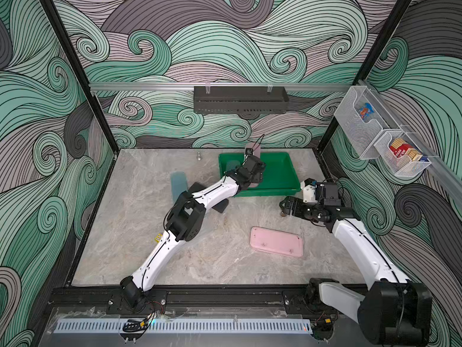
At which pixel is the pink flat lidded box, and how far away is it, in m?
(261, 239), 0.876 m
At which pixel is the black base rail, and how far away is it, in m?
(291, 299), 0.727 m
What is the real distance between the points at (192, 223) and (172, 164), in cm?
59.9
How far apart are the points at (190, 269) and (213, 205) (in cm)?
31.3
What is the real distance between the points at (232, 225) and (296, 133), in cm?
64.0
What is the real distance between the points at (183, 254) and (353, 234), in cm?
59.5
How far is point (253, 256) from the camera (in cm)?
85.4
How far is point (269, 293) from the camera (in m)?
0.780
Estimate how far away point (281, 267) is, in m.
0.831
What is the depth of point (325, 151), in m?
1.248
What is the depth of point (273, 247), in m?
0.848
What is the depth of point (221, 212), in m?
0.982
